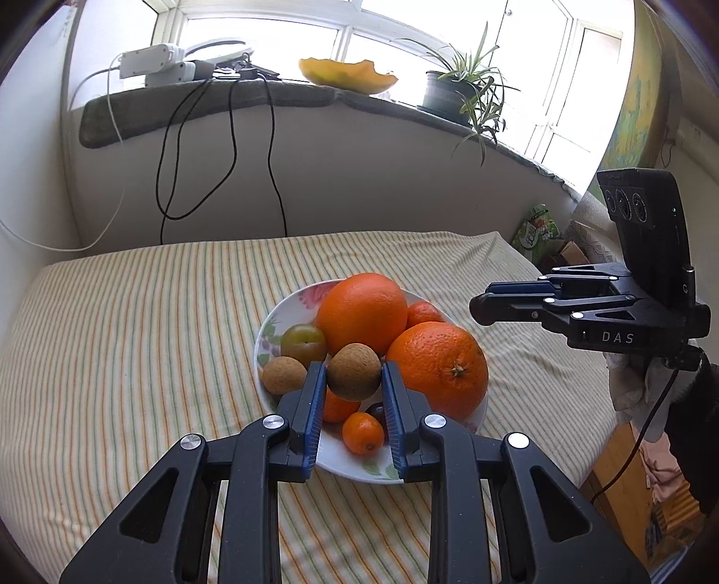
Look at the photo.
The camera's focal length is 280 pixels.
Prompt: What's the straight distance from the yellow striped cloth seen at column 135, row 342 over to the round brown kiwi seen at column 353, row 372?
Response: I get 19.8 centimetres.

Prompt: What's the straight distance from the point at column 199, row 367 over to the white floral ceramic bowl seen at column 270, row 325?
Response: I get 6.9 centimetres.

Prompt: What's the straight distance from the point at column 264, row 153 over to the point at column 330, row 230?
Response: I get 21.0 centimetres.

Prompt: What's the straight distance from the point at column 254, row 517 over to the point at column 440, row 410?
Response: I get 13.2 centimetres.

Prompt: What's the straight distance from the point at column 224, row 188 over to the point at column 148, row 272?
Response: I get 20.6 centimetres.

